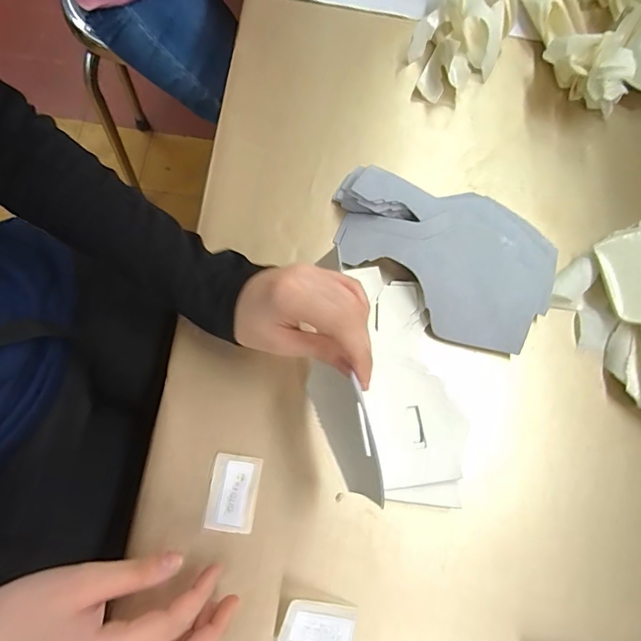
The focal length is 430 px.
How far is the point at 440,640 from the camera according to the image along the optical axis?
318 millimetres

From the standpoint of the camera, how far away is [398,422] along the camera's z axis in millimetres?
353

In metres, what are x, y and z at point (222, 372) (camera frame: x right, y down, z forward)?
(-0.083, 0.044, 0.361)

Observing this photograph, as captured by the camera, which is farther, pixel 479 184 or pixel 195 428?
pixel 479 184

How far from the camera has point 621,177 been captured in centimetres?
44.3

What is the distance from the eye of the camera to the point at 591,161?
1.463 feet

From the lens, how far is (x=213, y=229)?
405mm

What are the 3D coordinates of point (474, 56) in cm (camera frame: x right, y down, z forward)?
(16.6, -28.5, 46.1)

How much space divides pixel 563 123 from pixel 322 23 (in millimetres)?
286

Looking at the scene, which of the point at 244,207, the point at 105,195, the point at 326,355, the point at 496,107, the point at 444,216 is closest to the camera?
the point at 326,355

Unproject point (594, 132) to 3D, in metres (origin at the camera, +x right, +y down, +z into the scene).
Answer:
(0.292, -0.201, 0.456)

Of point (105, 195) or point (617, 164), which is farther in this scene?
point (617, 164)

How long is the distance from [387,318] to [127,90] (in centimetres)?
109.0

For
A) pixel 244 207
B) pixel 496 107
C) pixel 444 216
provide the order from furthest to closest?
pixel 496 107 > pixel 244 207 > pixel 444 216

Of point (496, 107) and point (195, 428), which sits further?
point (496, 107)

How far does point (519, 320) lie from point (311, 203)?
0.22m

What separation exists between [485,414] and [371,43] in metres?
0.41

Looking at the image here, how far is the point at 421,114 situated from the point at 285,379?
0.31 meters

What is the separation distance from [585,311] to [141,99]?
3.824 ft

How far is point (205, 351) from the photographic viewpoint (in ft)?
1.20

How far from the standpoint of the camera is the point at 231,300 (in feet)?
0.99

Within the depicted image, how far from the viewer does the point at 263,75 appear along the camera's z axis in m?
0.45

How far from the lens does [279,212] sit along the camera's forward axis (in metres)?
0.41
